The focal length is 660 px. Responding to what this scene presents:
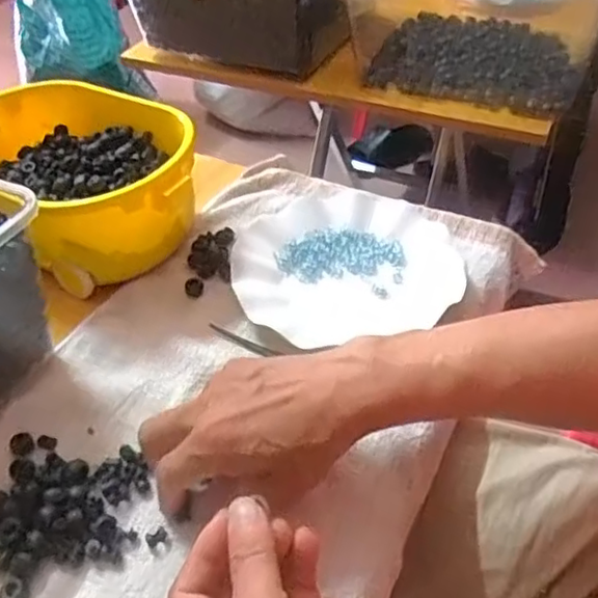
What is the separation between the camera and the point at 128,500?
0.426 m

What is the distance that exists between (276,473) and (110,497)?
0.397 feet

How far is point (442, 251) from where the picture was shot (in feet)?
1.901

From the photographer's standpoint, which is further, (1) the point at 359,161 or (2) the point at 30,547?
(1) the point at 359,161

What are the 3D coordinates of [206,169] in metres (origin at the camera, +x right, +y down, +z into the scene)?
(-0.100, -0.140, 0.712)

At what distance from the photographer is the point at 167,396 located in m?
0.482

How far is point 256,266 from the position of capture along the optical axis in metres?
0.562

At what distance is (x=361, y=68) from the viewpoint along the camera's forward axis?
2.759 ft

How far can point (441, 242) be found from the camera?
58.6cm

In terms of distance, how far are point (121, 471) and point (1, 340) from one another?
0.455ft

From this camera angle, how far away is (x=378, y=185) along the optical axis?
57.47 inches

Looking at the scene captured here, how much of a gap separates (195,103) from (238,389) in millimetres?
1466

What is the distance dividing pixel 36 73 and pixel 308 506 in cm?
164.2

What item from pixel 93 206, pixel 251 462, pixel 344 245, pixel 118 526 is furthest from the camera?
pixel 344 245

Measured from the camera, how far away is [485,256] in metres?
0.576

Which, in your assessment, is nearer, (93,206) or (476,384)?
(476,384)

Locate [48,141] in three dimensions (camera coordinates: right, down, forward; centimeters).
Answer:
(-24.6, -15.5, 64.7)

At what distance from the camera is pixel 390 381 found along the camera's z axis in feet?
1.242

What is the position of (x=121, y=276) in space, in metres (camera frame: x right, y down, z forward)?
(-0.146, -0.019, 0.550)

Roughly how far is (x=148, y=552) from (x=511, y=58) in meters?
0.756

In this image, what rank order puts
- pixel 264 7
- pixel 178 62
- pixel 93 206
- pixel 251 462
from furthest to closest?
pixel 178 62
pixel 264 7
pixel 93 206
pixel 251 462

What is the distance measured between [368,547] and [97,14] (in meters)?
1.497

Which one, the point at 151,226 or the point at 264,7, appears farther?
the point at 264,7
